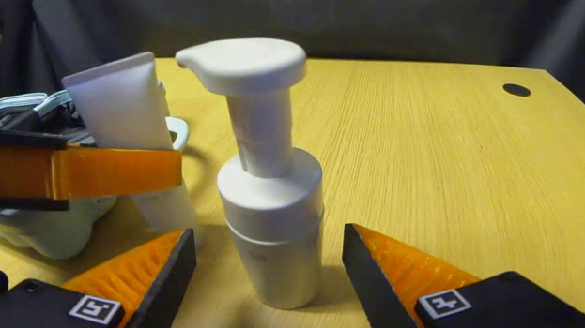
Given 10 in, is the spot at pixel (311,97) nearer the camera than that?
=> No
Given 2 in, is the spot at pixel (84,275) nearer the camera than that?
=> No
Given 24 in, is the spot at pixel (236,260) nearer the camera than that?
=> Yes
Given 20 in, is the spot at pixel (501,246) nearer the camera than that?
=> Yes
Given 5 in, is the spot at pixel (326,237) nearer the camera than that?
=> No
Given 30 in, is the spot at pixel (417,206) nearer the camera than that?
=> Yes
